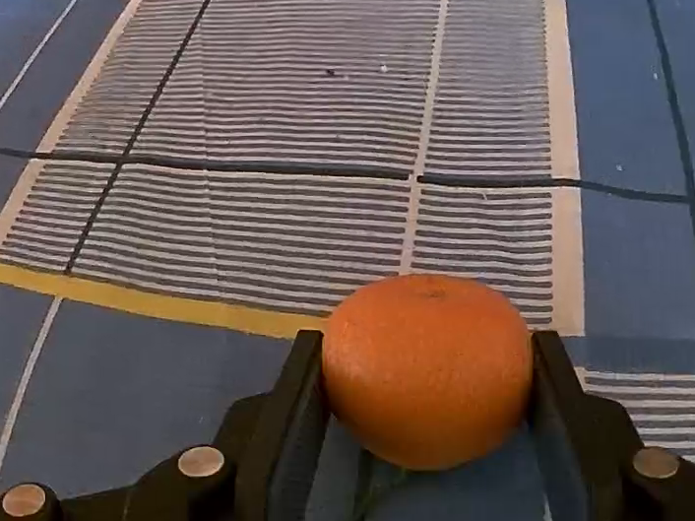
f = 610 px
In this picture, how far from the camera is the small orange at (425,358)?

99 mm

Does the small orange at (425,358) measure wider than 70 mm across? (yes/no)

no

